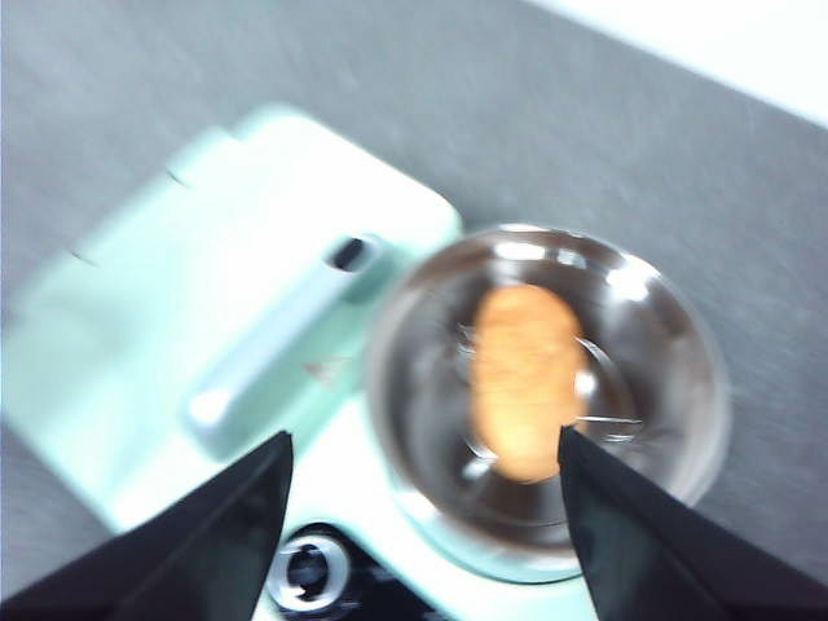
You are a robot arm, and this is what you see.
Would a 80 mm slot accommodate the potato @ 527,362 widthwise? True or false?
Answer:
True
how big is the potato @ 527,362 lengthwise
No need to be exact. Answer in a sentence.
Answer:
In real life, the potato @ 527,362 is about 91 mm long.
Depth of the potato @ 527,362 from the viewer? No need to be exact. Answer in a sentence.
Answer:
Relative to the camera, the potato @ 527,362 sits at a depth of 259 mm.
